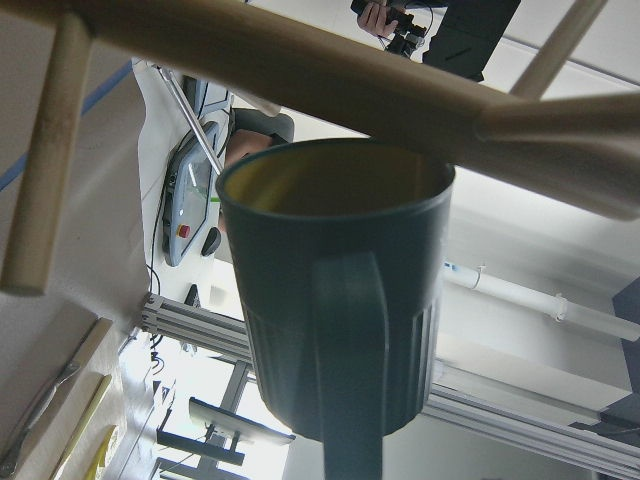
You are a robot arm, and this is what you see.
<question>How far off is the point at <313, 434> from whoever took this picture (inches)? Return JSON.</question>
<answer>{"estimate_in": 6.2}</answer>
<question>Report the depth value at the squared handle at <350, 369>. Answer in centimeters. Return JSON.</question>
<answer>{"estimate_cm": 11.7}</answer>
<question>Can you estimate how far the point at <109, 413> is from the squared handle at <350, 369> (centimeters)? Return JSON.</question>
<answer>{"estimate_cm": 63.5}</answer>
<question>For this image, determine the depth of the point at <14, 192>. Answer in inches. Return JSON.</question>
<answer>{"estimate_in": 12.4}</answer>
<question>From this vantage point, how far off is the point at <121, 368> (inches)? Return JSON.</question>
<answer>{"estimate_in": 26.9}</answer>
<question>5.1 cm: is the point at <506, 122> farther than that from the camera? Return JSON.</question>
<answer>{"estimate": true}</answer>
